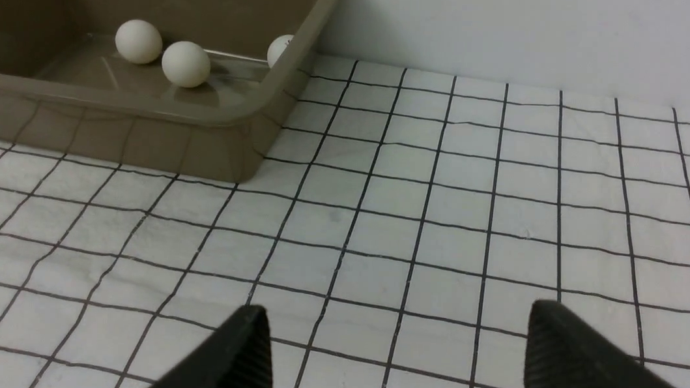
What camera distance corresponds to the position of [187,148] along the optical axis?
0.423 metres

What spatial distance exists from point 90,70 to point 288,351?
35.2cm

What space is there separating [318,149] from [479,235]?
0.496ft

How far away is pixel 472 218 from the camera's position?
16.53 inches

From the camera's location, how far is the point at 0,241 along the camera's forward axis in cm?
41.9

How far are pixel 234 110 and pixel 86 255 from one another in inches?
5.66

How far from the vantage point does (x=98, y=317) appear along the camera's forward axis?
0.371 m

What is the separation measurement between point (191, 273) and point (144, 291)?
3.0 cm

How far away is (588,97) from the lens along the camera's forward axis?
20.41 inches

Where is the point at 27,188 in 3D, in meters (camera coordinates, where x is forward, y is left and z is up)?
(0.455, 0.235, 0.004)

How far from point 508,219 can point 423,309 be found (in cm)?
10.1

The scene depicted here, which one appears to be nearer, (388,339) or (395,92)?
(388,339)

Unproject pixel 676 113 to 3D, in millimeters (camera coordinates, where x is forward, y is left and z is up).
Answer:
(497, -287, 69)

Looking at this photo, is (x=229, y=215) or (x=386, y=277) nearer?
(x=386, y=277)

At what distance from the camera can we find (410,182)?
44.8 cm

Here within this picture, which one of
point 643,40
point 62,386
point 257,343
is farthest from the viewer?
point 643,40

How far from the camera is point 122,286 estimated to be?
38.6cm

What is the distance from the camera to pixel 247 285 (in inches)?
15.12

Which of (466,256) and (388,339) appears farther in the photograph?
(466,256)

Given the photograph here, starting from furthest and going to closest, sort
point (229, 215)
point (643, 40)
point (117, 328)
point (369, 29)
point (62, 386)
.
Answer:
point (369, 29)
point (643, 40)
point (229, 215)
point (117, 328)
point (62, 386)

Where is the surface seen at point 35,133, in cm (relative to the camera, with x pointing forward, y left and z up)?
(46.5, 23.4, 4.6)

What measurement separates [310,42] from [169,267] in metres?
0.186

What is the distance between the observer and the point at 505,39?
0.511m
